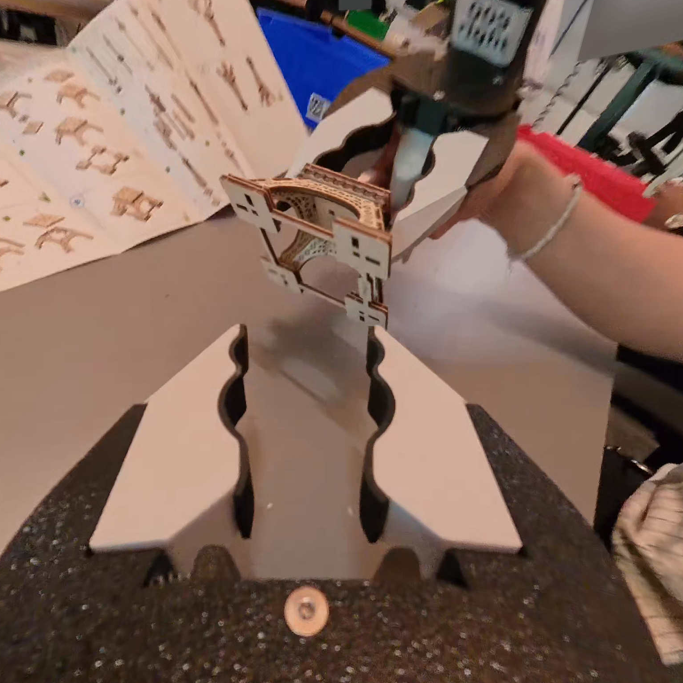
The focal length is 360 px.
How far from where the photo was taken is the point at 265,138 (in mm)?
368

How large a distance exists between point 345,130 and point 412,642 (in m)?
0.22

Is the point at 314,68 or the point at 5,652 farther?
the point at 314,68

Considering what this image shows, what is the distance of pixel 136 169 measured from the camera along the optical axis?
280 mm

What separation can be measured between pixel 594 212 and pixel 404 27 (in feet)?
13.58

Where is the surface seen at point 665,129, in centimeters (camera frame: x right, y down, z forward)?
(212.8, -138.7, 271.1)

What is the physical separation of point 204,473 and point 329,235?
4.46 inches

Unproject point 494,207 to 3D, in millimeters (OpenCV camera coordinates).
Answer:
(124, -109, 321)

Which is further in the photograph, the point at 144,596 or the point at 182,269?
the point at 182,269

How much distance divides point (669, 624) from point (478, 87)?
341mm

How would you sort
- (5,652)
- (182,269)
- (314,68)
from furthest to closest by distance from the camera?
(314,68)
(182,269)
(5,652)

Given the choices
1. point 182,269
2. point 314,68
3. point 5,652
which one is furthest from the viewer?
point 314,68

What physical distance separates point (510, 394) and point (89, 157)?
0.37 meters

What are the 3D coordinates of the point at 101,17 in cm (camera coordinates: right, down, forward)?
(-19.0, -25.1, 28.1)

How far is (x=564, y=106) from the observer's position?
3708 mm

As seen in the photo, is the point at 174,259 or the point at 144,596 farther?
the point at 174,259

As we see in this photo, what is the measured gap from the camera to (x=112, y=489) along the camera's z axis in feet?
0.21

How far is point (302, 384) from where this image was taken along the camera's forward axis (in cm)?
22.5

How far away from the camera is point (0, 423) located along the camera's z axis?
0.465 feet

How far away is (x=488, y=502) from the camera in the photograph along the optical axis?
0.231 ft

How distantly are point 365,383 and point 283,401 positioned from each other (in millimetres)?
64

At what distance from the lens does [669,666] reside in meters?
0.21

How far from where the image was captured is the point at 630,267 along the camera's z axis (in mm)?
322
